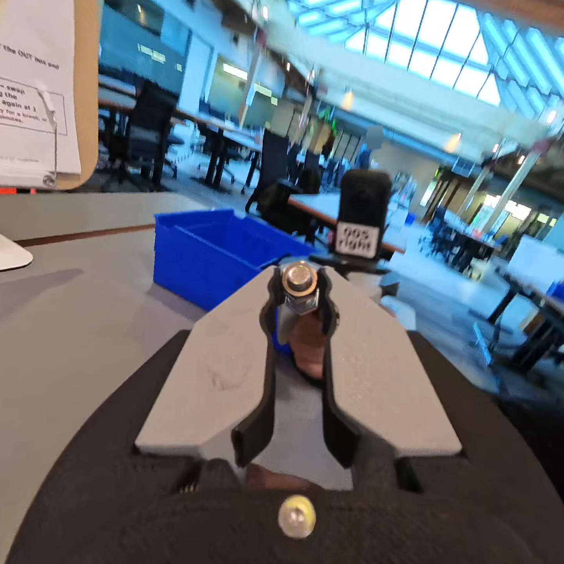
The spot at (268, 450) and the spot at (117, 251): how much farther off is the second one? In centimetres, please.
Just about 24.1 centimeters.
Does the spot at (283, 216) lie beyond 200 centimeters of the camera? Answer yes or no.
Yes
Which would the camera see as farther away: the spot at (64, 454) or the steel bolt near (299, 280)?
The steel bolt near (299, 280), it's more distant.
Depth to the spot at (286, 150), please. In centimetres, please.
Somewhere near 274.0 centimeters.
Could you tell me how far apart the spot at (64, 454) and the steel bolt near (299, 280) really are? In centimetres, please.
Just about 9.3 centimeters.
